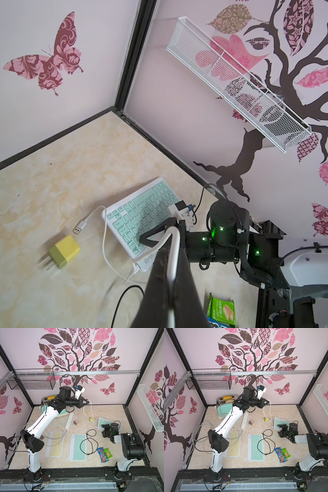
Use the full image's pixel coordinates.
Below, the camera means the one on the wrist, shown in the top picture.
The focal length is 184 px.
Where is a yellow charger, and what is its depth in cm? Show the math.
Location: (65, 251)
Opposite edges: (53, 246), (67, 262)
Apparent size = √((67 - 53)² + (262 - 246)²) = 21 px
Actual size ≈ 4.1 cm
Depth = focal length · actual size / apparent size = 184 · 4.1 / 21 = 35.9 cm
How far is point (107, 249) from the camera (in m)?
0.42
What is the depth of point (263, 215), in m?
0.71
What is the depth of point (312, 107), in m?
0.47
